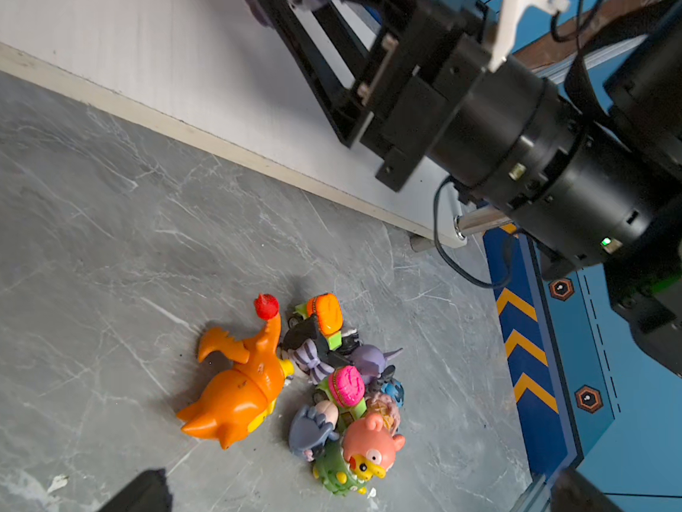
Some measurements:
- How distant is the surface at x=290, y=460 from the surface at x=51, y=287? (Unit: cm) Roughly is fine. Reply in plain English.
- The 3D distance between the surface at x=51, y=287 and the surface at x=290, y=460 comes to 19 centimetres.
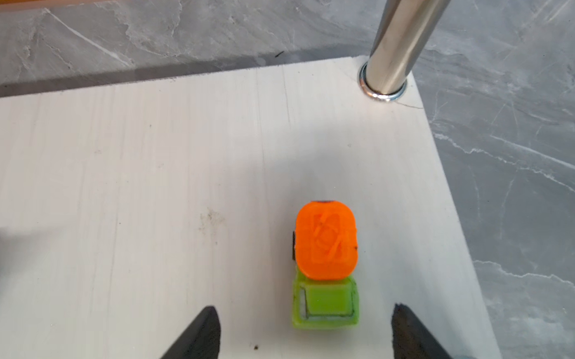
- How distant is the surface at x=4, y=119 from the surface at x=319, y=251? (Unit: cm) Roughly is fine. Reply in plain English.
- The 3D distance between the surface at x=319, y=251 and the surface at x=4, y=119 comes to 20 centimetres.
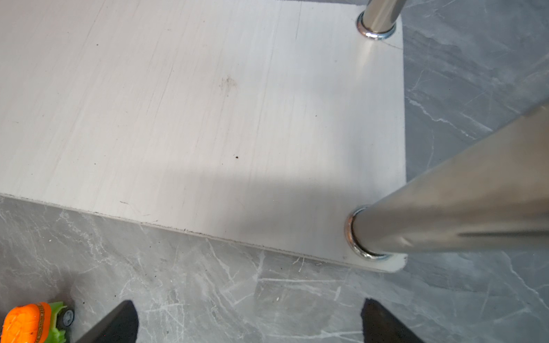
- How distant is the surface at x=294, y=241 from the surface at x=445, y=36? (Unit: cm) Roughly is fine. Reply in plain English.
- The 3D distance between the surface at x=445, y=36 and the surface at x=294, y=241 comes to 29 centimetres.
